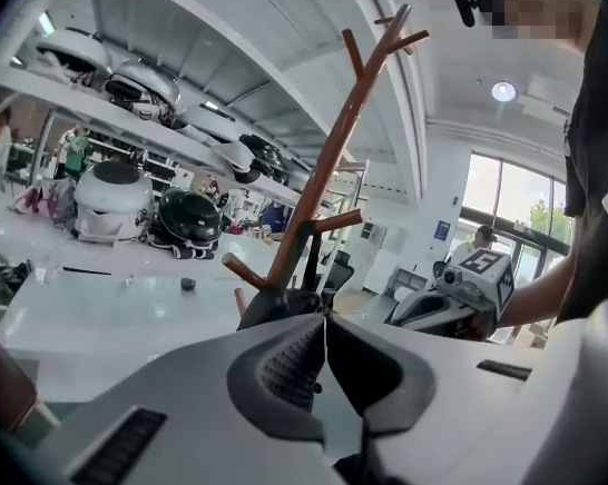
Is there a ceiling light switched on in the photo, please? Yes, a round light is glowing on the ceiling.
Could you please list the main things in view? Gripper jaws, brown branched stand, helmet-like objects, shelf, table, windows, people.
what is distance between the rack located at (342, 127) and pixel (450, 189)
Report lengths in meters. 5.20 meters
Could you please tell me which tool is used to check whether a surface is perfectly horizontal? A spirit level.
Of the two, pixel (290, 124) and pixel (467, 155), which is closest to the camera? pixel (290, 124)
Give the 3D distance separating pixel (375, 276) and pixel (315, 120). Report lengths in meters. 4.40 meters
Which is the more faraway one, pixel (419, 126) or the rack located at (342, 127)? pixel (419, 126)
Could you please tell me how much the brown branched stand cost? I'm sorry, but the photo can't tell me what the stand cost.
